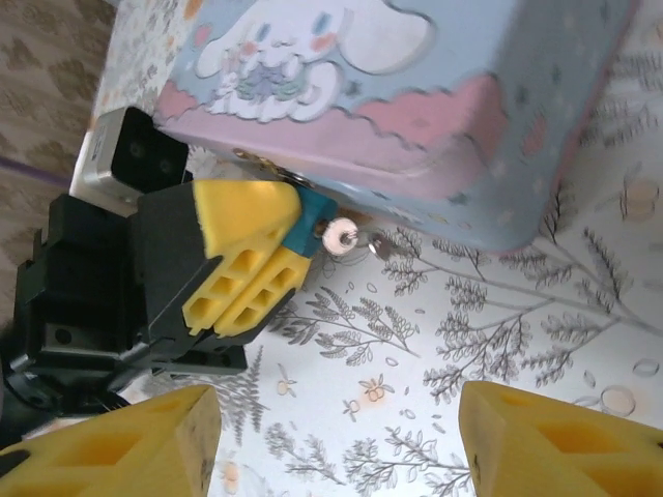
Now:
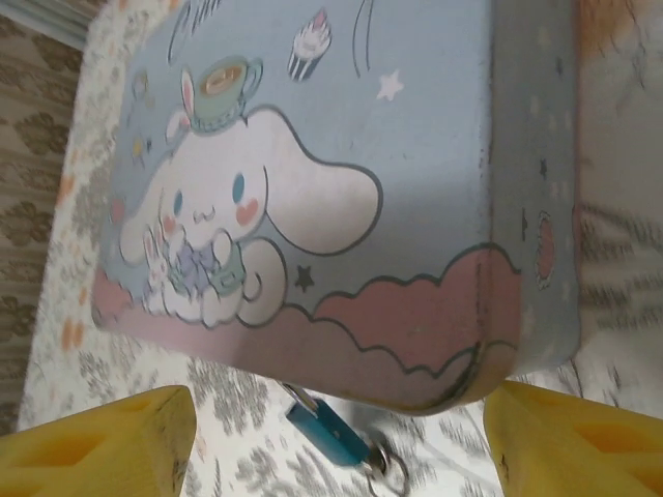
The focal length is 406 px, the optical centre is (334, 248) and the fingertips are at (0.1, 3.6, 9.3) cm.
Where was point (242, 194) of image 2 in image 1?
[322, 28]
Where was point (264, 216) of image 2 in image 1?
[335, 45]
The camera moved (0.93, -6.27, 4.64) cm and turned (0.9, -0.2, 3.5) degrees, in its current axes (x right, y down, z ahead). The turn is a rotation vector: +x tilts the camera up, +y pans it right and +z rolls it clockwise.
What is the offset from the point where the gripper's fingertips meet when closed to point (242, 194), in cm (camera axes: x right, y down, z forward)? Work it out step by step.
Same point in image 1: (322, 28)
Lens distortion: small
Corrected for the turn = (322, 28) rotated by (-0.9, 0.2, -3.5) degrees = (310, 37)
Disparity in y = 37 - 194 = -157 px
Pixels from centre = 37 - 248 = -211 px
Depth = (focal length * move down - pixels from centre * move ahead) / disparity = (406 * (-6.27) - (-211) * 4.64) / (-157) = (-2545.62 - (-979.04)) / (-157) = -1566.58 / (-157) = 10.0 cm
Right of the camera = (x - centre x) * depth / focal length = (242 - 334) * 10.0 / 406 = -2.3 cm
Down from the camera = (y - centre y) * depth / focal length = (194 - 248) * 10.0 / 406 = -1.3 cm
From the fingertips = (right, down, depth) - fingertips = (-2.3, -1.3, 10.0) - (0.1, 3.6, 9.3) = (-2.4, -4.9, 0.7) cm
Between the fingers? no
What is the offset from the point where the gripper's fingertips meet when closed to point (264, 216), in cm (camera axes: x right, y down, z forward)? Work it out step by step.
Same point in image 1: (335, 45)
Lens distortion: small
Corrected for the turn = (335, 45) rotated by (-0.9, 0.2, -3.5) degrees = (324, 53)
Disparity in y = 53 - 216 = -163 px
Pixels from centre = 53 - 248 = -195 px
Depth = (focal length * move down - pixels from centre * move ahead) / disparity = (406 * (-6.27) - (-195) * 4.64) / (-163) = (-2545.62 - (-904.8)) / (-163) = -1640.82 / (-163) = 10.1 cm
Right of the camera = (x - centre x) * depth / focal length = (264 - 334) * 10.1 / 406 = -1.7 cm
Down from the camera = (y - centre y) * depth / focal length = (216 - 248) * 10.1 / 406 = -0.8 cm
From the fingertips = (right, down, depth) - fingertips = (-1.7, -0.8, 10.1) - (0.1, 3.6, 9.3) = (-1.8, -4.4, 0.8) cm
Between the fingers? no
